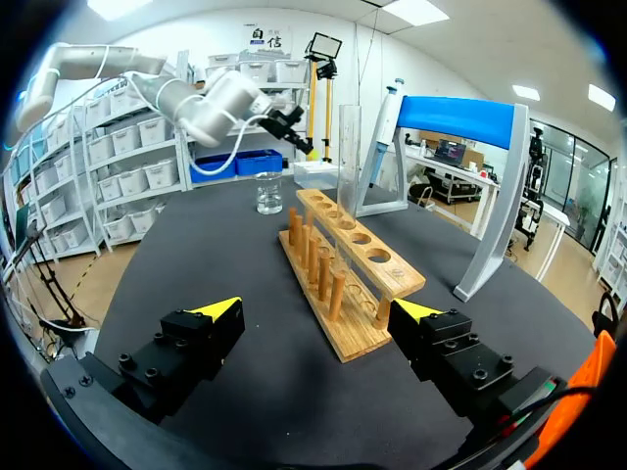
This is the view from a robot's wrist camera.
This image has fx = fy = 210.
### How far is the point at [225, 390] from me, looking through this camera in m?
Estimated at 0.13 m.

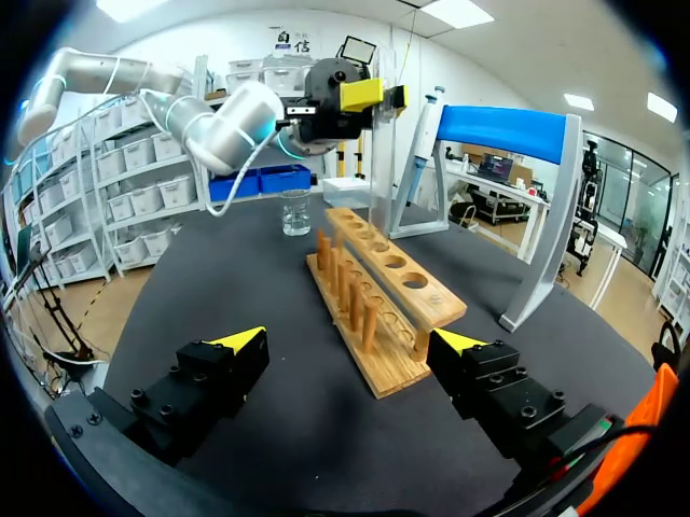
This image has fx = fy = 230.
### How far is the point at [520, 186] from me, looking through this camera in m?
Estimated at 1.49 m.

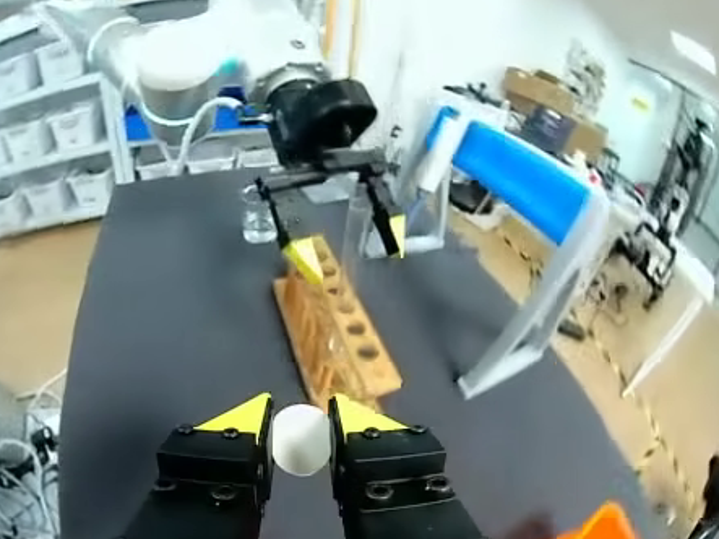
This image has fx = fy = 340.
### How far is the point at [580, 137] from me, looking through this camera in m?
Estimated at 2.55 m.

